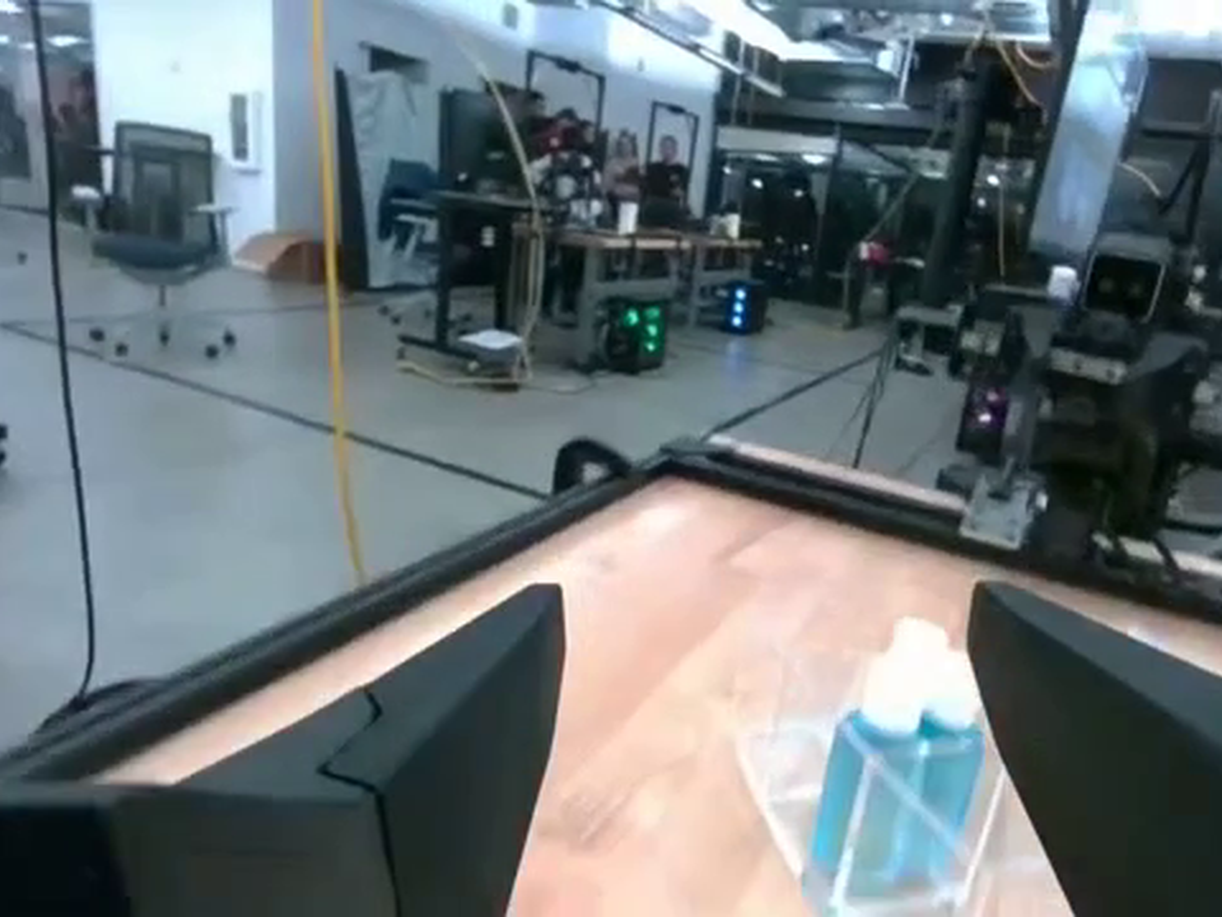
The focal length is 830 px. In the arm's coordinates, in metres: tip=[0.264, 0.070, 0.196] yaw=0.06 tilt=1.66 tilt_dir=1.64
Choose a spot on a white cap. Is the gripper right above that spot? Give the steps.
White cap: pixel (953, 689)
Where the gripper would land: below the image
Offset right in the image ~ 0.105 m
Offset up in the image ~ 0.180 m
Image right, in the arm's axes = (cos(yaw), sin(yaw)) = (cos(0.06), sin(0.06)) = (0.998, 0.060)
Image up, in the arm's axes = (-sin(yaw), cos(yaw)) = (-0.060, 0.998)
Move = offset right * image right + offset up * image up = 0.105 * (0.998, 0.060) + 0.180 * (-0.060, 0.998) = (0.094, 0.186) m
New position = tip + move = (0.264, 0.070) + (0.094, 0.186) = (0.358, 0.256) m
Distance to move = sqrt(0.094**2 + 0.186**2) = 0.208 m
Lined up (within 0.02 m)? 0.208 >= 0.02, so no
